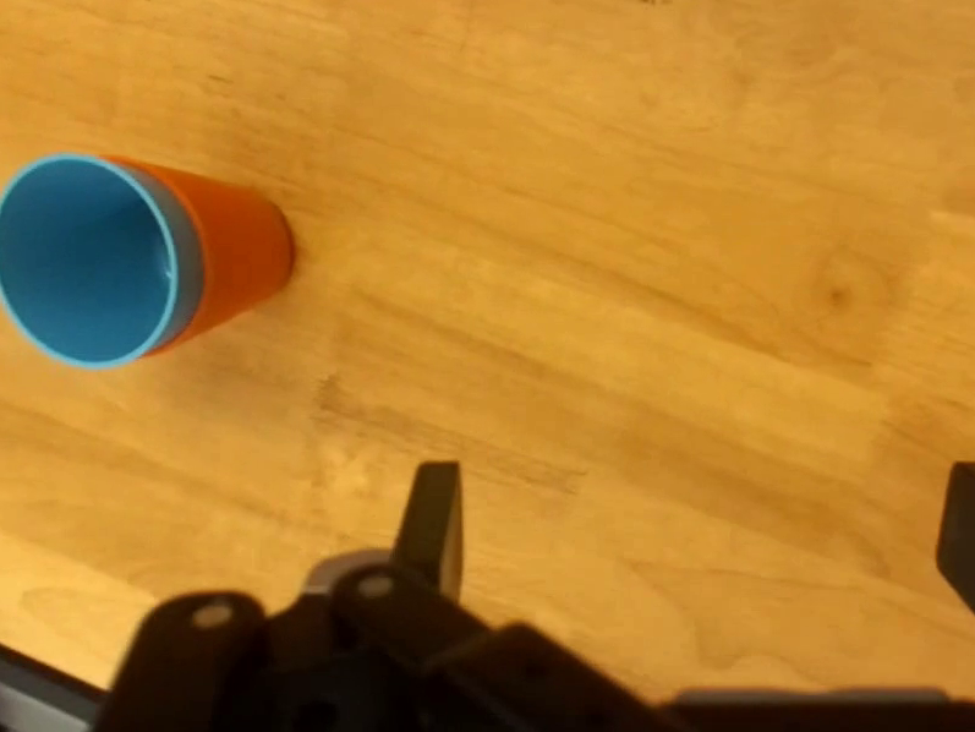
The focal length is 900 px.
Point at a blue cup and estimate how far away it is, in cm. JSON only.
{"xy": [97, 252], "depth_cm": 38.8}
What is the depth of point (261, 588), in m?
0.464
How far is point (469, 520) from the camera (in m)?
0.427
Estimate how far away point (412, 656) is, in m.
0.098
